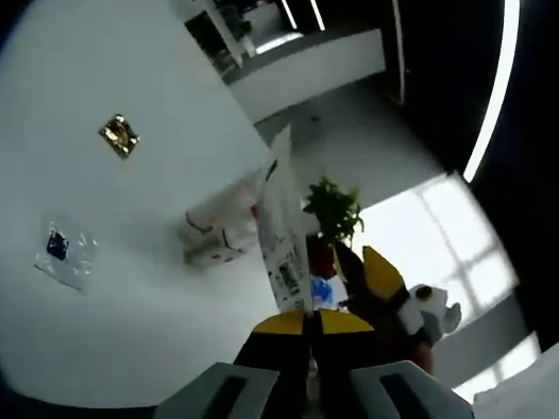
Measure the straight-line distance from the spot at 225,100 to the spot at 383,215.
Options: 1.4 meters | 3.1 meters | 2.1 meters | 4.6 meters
2.1 meters
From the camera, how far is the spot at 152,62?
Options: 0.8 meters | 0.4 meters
0.4 meters
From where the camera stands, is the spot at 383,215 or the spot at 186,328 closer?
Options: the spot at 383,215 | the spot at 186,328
the spot at 186,328
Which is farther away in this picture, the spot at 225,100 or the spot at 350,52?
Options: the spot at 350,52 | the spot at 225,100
the spot at 350,52
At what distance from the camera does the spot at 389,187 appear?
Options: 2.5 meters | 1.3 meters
2.5 meters
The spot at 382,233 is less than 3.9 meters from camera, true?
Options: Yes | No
Yes
